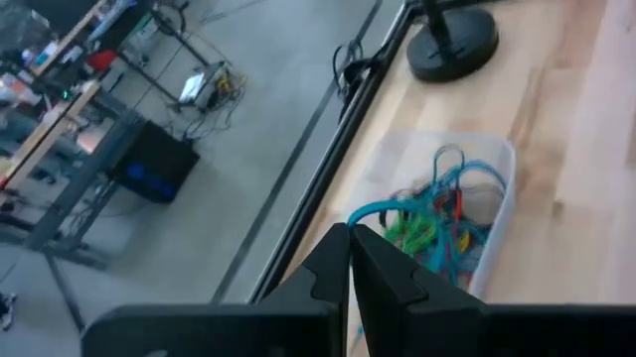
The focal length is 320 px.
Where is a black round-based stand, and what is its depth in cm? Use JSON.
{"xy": [453, 44], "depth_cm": 45.5}
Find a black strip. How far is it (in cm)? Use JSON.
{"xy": [263, 212], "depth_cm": 190.0}
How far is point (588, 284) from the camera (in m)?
0.261
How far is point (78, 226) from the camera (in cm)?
260.3
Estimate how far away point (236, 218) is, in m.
2.017
